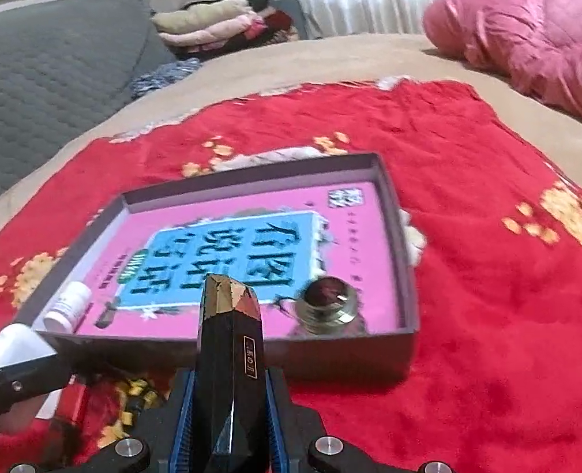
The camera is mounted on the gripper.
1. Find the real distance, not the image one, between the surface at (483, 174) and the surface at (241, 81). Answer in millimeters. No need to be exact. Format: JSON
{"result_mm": 798}
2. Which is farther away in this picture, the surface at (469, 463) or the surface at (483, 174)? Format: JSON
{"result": "surface at (483, 174)"}
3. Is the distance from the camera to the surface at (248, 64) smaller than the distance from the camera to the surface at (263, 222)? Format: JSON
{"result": false}
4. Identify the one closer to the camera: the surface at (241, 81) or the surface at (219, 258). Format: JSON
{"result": "surface at (219, 258)"}
